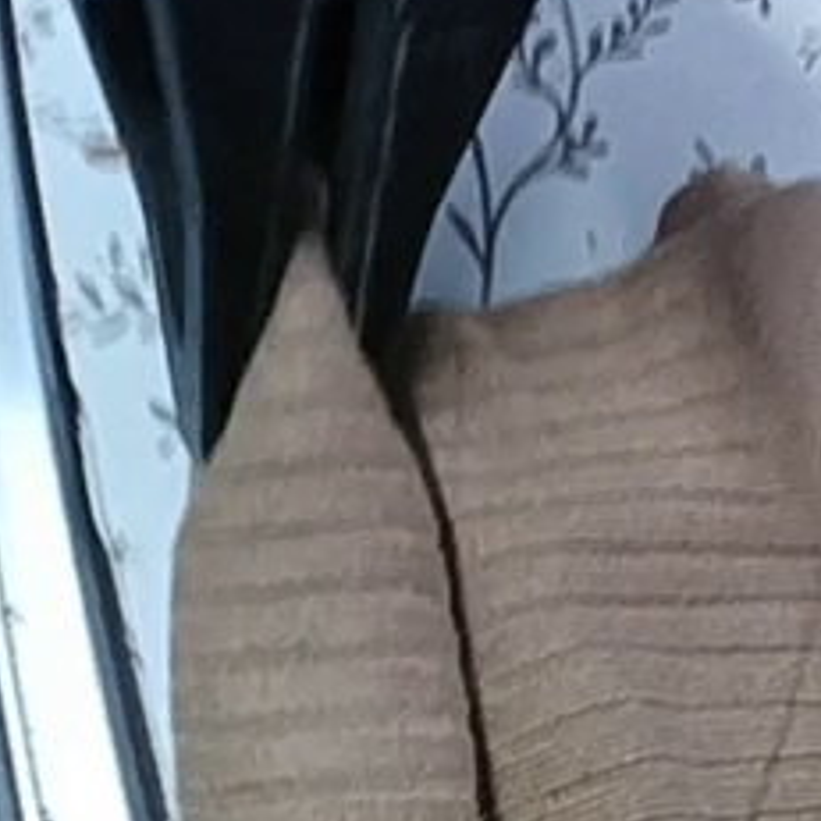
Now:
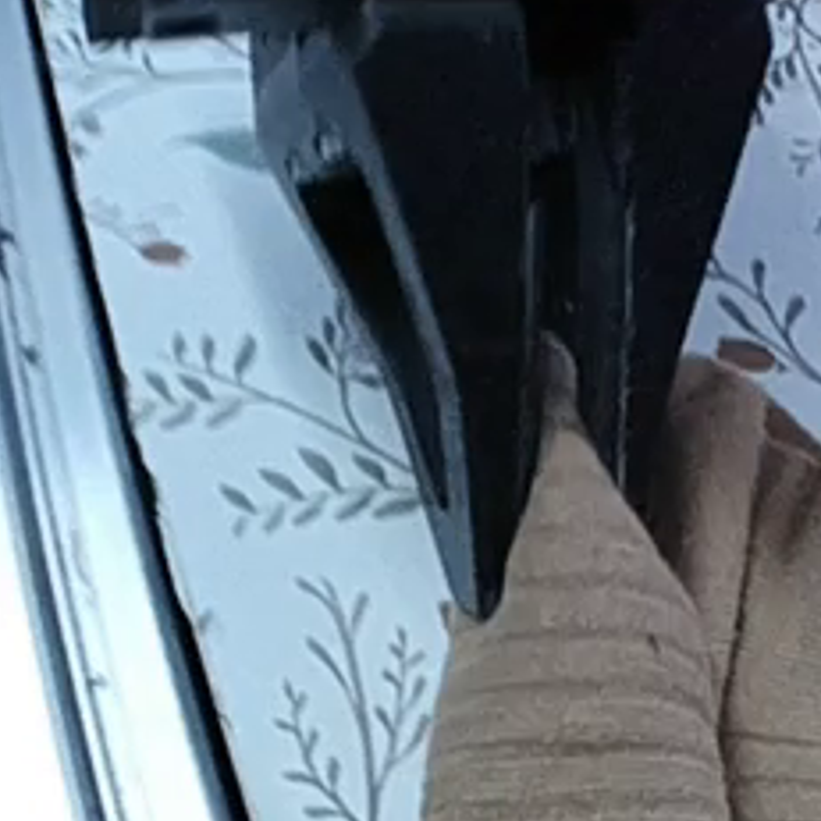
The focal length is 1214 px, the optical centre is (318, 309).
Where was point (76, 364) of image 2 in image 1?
[7, 273]
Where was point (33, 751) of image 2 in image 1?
out of view
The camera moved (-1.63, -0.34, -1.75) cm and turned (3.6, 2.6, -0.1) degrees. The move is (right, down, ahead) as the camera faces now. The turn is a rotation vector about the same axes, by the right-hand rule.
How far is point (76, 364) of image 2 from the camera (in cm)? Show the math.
Match in image 1: (7, 273)
Lens distortion: small
Without the rotation = (7, 273) rotated by (-3.6, -2.6, 0.1) degrees = (-52, 349)
Disparity in x = -52 − 76 = -128 px
Pixels from centre = -52 − 318 = -370 px
Depth = (focal length × move right − pixels from centre × move ahead) ÷ disparity = (1214 × (-1.63) − (-370) × (-1.75)) ÷ (-128) = (-1978.82 − 647.5) ÷ (-128) = -2626.32 ÷ (-128) = 20.5 cm
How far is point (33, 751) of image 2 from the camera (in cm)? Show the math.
Match in image 1: out of view, so can't triangulate
Depth by eye ≈ 15.9 cm
